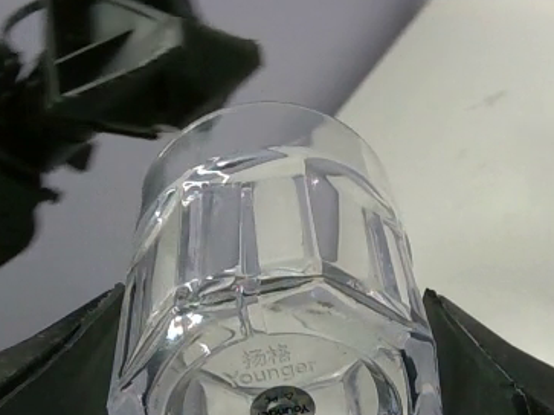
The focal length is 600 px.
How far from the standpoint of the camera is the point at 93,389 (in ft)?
0.396

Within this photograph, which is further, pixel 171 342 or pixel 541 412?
pixel 171 342

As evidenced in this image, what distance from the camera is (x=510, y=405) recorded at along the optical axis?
82mm

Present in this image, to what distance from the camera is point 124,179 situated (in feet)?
2.691

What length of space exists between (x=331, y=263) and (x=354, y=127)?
0.772 metres

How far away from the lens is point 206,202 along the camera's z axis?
0.128 m

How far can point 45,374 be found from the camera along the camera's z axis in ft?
0.325

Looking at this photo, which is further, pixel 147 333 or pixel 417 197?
pixel 417 197

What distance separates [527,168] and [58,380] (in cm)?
60.3

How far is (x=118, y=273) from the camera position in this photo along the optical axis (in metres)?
0.851

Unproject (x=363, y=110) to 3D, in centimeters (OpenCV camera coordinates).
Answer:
(12.7, -14.1, 87.9)

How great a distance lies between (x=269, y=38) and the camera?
0.875m

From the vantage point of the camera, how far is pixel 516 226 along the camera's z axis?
23.09 inches

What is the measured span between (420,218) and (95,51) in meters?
0.465

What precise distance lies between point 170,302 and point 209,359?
0.041 ft

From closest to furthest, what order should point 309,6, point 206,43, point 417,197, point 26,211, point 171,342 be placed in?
point 171,342, point 206,43, point 26,211, point 417,197, point 309,6

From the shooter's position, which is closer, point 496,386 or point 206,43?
point 496,386

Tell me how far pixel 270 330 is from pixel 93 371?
4.0 centimetres

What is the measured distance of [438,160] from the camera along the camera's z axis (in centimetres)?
71.4

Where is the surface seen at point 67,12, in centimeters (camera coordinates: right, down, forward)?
(-10.7, -9.9, 31.4)

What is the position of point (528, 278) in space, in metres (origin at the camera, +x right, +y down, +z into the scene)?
(0.233, 0.066, 0.544)

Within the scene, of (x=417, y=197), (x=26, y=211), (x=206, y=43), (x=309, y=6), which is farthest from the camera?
(x=309, y=6)

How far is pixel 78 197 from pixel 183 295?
28.78 inches
